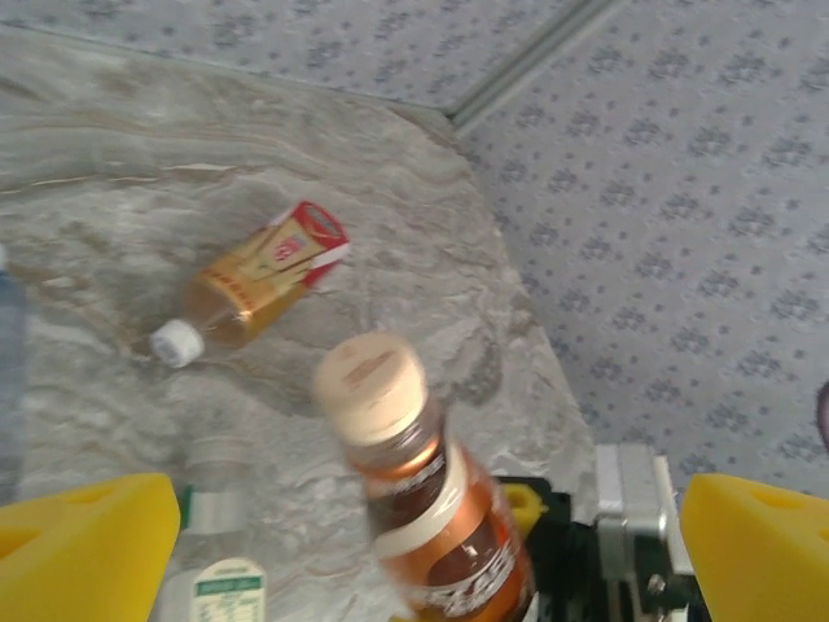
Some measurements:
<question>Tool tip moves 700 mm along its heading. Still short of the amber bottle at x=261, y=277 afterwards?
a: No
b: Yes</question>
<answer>a</answer>
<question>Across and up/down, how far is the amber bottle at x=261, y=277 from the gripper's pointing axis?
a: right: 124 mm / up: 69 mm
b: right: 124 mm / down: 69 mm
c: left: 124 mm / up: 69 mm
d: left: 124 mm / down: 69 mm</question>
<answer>d</answer>
